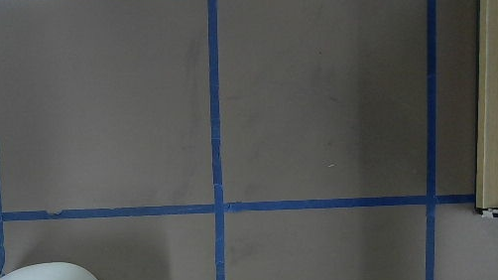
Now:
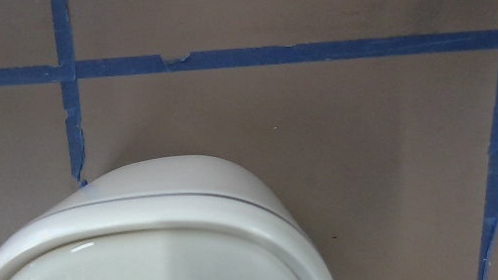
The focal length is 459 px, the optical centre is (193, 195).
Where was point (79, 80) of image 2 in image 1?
[4, 222]
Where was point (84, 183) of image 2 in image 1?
[3, 275]
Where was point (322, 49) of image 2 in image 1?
[128, 210]
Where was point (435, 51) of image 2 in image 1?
[184, 213]
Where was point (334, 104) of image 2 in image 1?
[135, 237]
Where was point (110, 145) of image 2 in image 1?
[18, 255]
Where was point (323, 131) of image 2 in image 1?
[130, 251]
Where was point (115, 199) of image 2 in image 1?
out of view
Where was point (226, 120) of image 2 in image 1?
[80, 244]
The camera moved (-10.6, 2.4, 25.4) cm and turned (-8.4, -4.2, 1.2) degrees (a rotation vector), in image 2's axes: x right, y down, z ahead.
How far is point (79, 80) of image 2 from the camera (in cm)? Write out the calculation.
Match in image 1: (4, 222)
Lens distortion: small
With the camera's turn undone = (4, 222) rotated by (8.4, 4.2, -1.2) degrees = (42, 158)
Parallax in y = 158 - 80 = 78 px
Pixels from centre = 158 - 195 = -37 px
Depth = (focal length × move down - pixels from centre × move ahead) / parallax = (459 × 2.4 - (-37) × 25.4) / 78 = (1101.6 - (-939.8)) / 78 = 2041.4 / 78 = 26.2 cm
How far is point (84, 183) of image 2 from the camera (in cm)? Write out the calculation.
Match in image 1: (3, 275)
Lens distortion: small
With the camera's turn undone = (3, 275) rotated by (8.4, 4.2, -1.2) degrees = (45, 209)
Parallax in x = 45 - 84 = -39 px
Pixels from centre = 45 - 193 = -148 px
Depth = (focal length × move right - pixels from centre × move ahead) / parallax = (459 × (-10.6) - (-148) × 25.4) / (-39) = (-4865.4 - (-3759.2)) / (-39) = -1106.2 / (-39) = 28.4 cm
